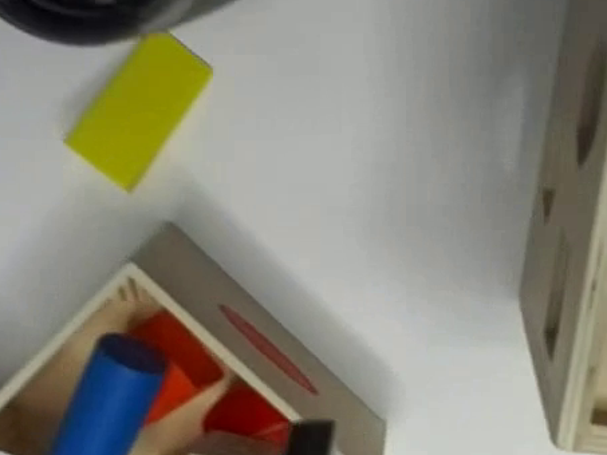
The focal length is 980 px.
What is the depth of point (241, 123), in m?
0.404
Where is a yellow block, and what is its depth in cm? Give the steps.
Location: (122, 131)
Edge pixels: (97, 166), (187, 50)
Size in the image = √((187 - 97)² + (166 - 50)²) = 147 px
True size ≈ 5.9 cm
Depth = focal length × true size / size in the image = 980 × 5.9 / 147 = 39.3 cm
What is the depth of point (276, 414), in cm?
39.7
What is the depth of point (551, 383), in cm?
30.7
